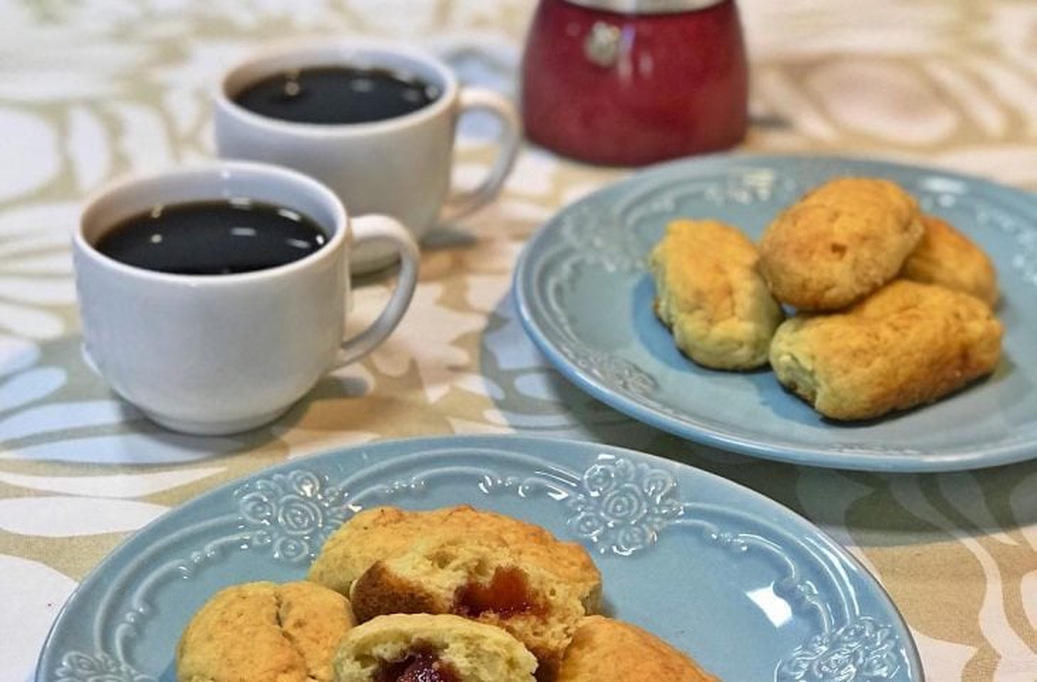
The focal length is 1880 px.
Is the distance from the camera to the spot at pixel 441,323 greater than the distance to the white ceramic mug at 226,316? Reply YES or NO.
YES
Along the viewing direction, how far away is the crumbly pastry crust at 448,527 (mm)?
447 mm from the camera.
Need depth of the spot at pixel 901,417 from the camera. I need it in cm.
Somewhere near 52.9 cm.
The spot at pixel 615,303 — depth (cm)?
Close to 58.3 cm.
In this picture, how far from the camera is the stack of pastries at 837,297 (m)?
Approximately 0.531 m.
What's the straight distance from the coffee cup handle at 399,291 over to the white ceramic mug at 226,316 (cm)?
Estimated: 6.8 cm.
